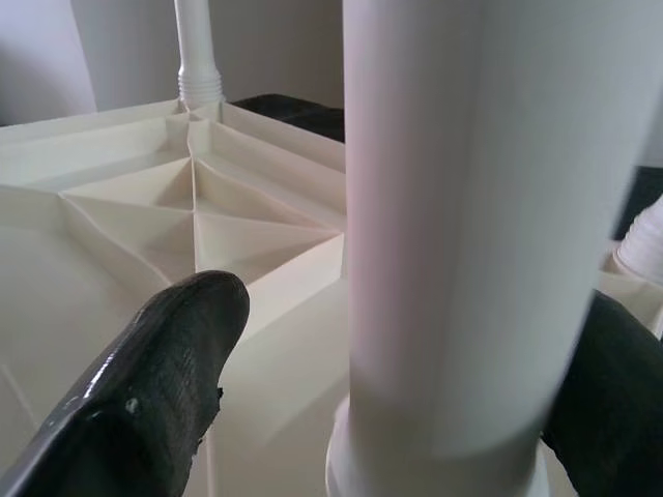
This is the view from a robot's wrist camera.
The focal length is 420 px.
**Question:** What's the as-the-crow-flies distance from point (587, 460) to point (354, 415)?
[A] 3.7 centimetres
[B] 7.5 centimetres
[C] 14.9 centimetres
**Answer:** A

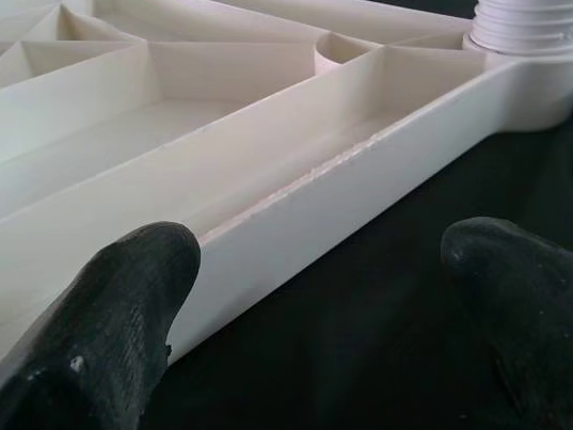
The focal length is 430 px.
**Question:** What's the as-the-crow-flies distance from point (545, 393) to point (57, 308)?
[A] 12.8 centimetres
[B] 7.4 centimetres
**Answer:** B

